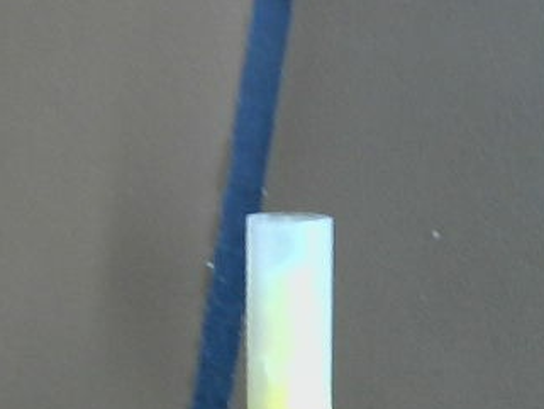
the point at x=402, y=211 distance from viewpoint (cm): 19.4
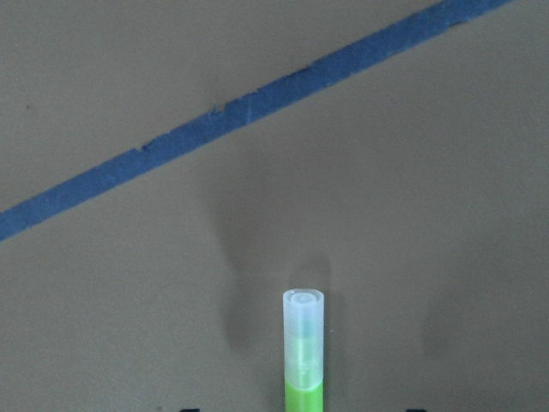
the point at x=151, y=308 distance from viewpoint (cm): 16.5
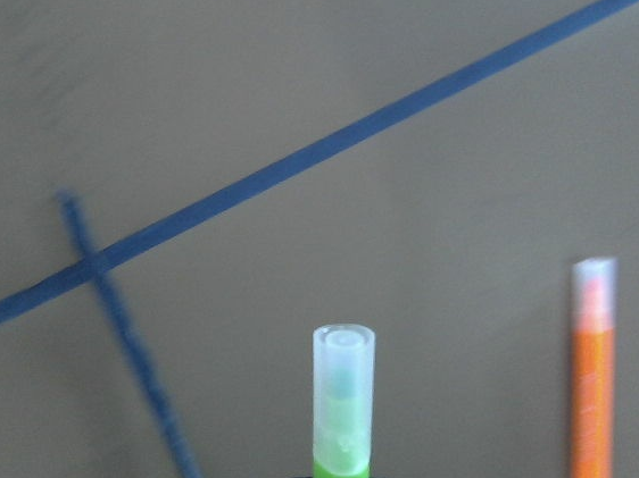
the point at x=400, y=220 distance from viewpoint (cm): 31.3
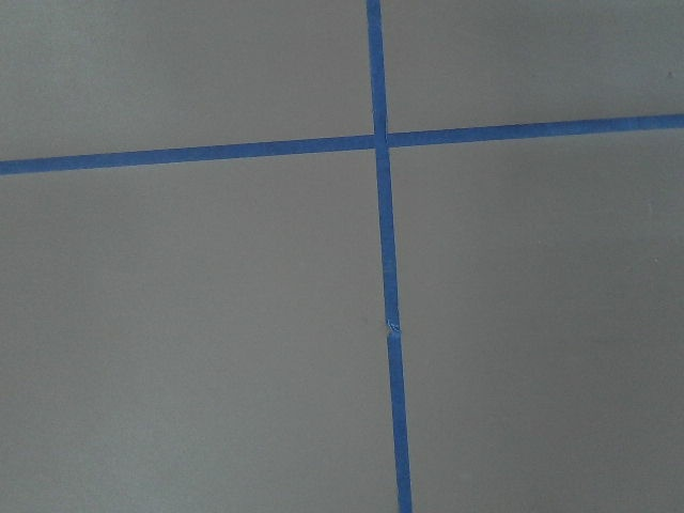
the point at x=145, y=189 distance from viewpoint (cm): 36.3
